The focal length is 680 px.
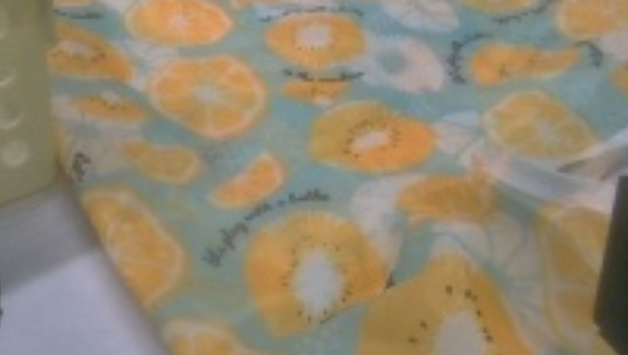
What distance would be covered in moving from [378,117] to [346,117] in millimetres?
12

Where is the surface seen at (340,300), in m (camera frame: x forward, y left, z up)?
(0.204, -0.007, -0.036)

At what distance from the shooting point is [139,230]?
0.665 feet

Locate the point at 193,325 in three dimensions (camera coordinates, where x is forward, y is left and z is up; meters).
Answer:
(0.183, 0.033, -0.040)

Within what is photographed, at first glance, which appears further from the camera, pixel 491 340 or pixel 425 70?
pixel 425 70

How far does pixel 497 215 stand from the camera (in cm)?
22.7

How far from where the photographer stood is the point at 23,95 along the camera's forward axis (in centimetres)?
19.3

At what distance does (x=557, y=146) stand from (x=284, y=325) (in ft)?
0.439

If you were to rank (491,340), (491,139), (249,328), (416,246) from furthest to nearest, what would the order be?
1. (491,139)
2. (416,246)
3. (249,328)
4. (491,340)

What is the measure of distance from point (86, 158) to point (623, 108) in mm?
209

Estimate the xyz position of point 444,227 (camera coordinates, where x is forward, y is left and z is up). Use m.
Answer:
(0.220, -0.040, -0.016)

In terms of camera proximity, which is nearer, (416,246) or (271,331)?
(271,331)

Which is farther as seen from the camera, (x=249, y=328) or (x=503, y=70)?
(x=503, y=70)

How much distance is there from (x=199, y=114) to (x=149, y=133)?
3.0cm

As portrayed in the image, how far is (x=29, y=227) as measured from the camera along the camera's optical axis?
211mm

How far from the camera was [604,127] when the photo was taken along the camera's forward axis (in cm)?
27.9

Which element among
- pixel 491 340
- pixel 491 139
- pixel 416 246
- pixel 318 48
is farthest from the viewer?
pixel 318 48

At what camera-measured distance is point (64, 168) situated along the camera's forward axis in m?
0.229

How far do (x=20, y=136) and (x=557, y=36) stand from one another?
252 mm

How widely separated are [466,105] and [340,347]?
0.139 m

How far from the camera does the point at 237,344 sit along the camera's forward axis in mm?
182

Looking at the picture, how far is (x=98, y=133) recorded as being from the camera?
224 mm

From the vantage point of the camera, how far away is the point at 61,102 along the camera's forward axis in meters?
0.231
